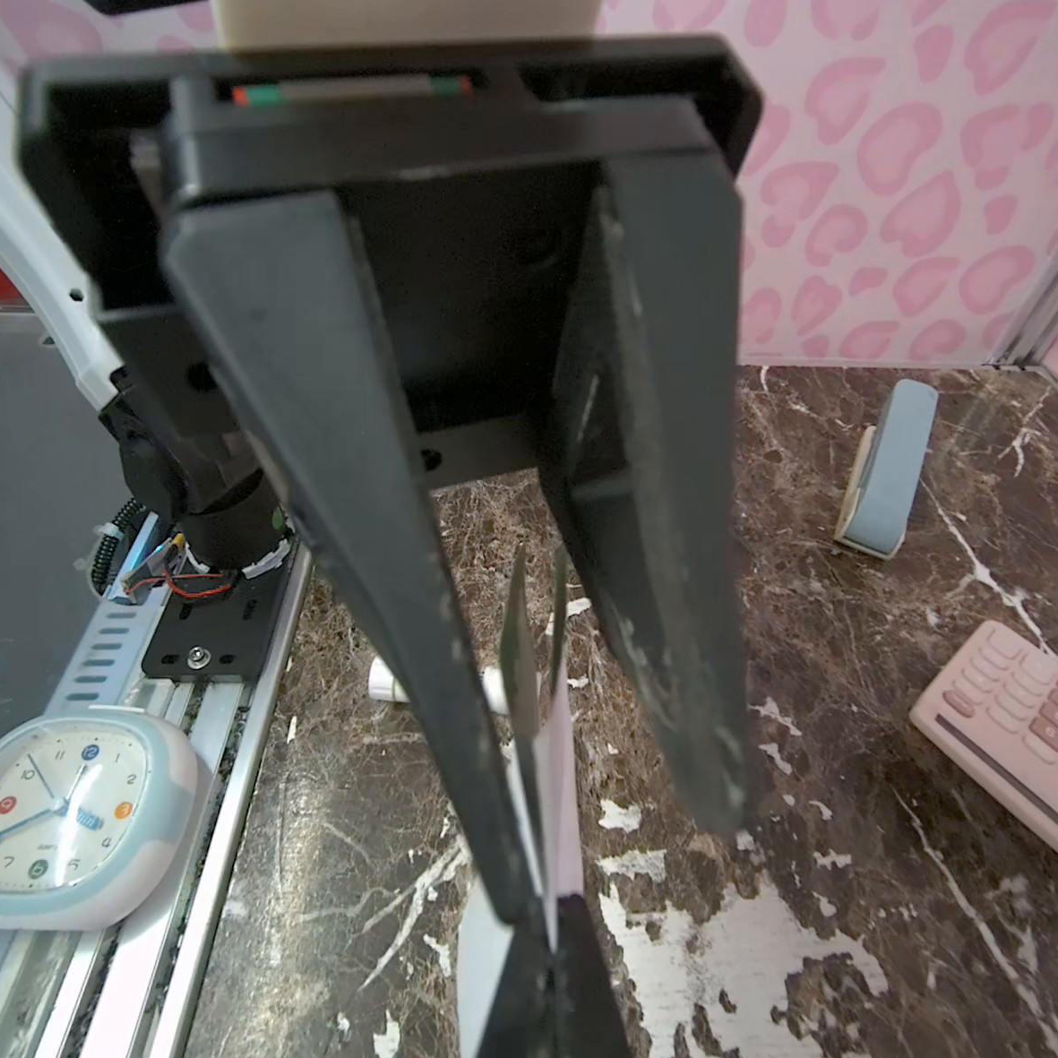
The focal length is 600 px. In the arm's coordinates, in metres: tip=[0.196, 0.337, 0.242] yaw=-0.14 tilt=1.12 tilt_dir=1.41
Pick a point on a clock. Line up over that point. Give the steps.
Clock: at (67, 815)
Spot straight below the gripper: (526, 983)
Offset right in the picture ~ -0.225 m
Offset up in the picture ~ 0.065 m
Picture right, in the arm's axes = (cos(yaw), sin(yaw)) = (cos(-0.14), sin(-0.14)) = (0.990, -0.140)
Picture up, in the arm's axes = (-sin(yaw), cos(yaw)) = (0.140, 0.990)
Move = offset right * picture right + offset up * picture up = -0.225 * (0.990, -0.140) + 0.065 * (0.140, 0.990) = (-0.214, 0.096) m
Target = tip + move = (0.196, 0.337) + (-0.214, 0.096) = (-0.018, 0.433) m
Distance to move = sqrt((-0.214)**2 + 0.096**2) = 0.235 m
Already lined up (within 0.02 m)? 0.235 >= 0.02, so no
